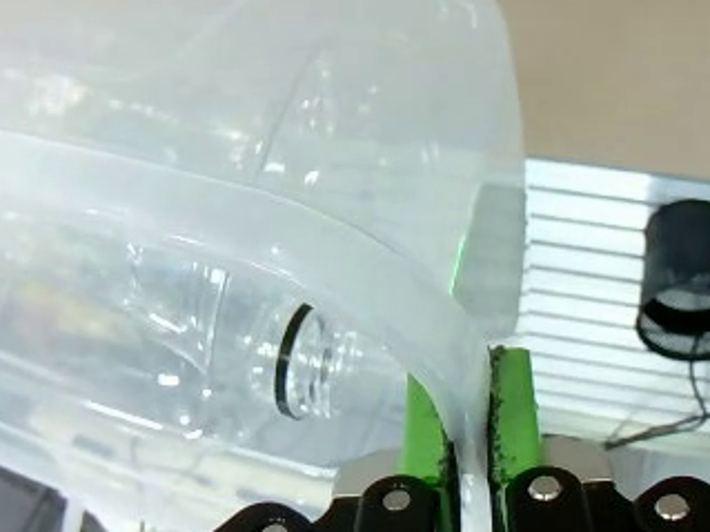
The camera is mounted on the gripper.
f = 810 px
Is it more than 70 mm from the camera to the point at (702, 517)?

Yes.

Looking at this photo, is the point at (633, 424) farther from the camera than the point at (693, 274)?

Yes.

Relative to the point at (541, 5), how far back does the point at (541, 283) sit? Reply in plain English.

How much farther the point at (541, 283) is than the point at (541, 5) from the camera: 346 mm.

The point at (34, 530) from the point at (633, 424), distance? Reply in plain English.

The point at (34, 530) and the point at (633, 424) are 2925 mm apart.

Tell me the distance from the camera to the point at (34, 530). Reply in plain English.

The range from the camera to the point at (34, 530) is 3055 mm.

From the camera's point of view, is the point at (653, 437) more than 400 mm away?

Yes.

Distance between the point at (541, 5) and the point at (653, 437) please
Reply in plain English.

A string stretched from the point at (541, 5) to the point at (653, 437) would measure 589 mm.

